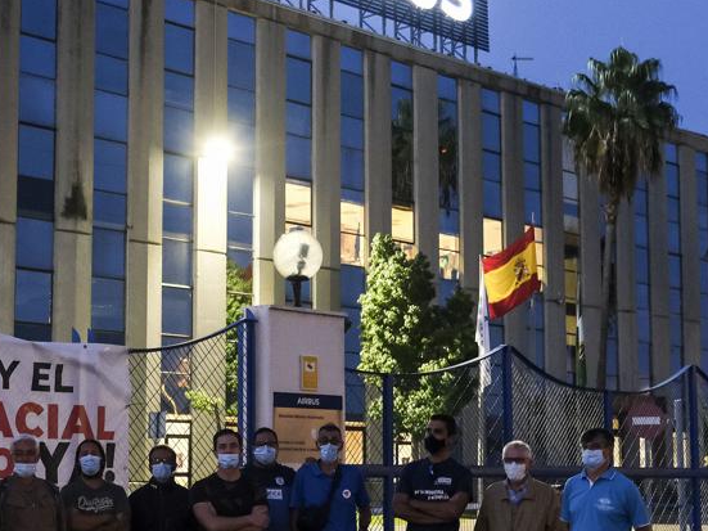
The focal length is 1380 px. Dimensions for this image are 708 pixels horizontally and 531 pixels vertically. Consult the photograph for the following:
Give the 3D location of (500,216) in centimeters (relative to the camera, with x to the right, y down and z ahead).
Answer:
(502, -168, 4860)

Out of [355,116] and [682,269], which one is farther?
[682,269]

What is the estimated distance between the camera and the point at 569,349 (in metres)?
51.2

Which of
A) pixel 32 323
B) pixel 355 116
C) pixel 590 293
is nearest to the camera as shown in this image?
pixel 32 323

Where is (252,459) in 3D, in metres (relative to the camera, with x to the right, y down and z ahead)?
(-0.76, 1.46, 10.31)

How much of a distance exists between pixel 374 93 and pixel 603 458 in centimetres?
3566

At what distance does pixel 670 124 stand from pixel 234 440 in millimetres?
40602

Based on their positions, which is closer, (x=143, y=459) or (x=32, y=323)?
(x=143, y=459)

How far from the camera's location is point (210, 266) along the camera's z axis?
38675 mm

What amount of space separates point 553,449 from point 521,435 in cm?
305

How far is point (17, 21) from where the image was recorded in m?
34.4

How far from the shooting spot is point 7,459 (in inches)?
417

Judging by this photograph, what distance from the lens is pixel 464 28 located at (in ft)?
167

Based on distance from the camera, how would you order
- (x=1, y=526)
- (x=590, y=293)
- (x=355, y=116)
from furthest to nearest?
1. (x=590, y=293)
2. (x=355, y=116)
3. (x=1, y=526)

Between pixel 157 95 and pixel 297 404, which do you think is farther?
pixel 157 95

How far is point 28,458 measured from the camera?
29.4ft

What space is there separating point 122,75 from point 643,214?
26437mm

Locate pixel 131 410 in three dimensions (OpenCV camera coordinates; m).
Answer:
(-1.94, 1.27, 11.88)

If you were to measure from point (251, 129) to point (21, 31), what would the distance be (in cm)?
811

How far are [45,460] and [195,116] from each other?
2863cm

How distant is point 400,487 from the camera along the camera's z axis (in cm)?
1013

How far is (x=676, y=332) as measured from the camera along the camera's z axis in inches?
2248

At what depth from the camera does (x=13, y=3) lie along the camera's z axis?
3442 centimetres
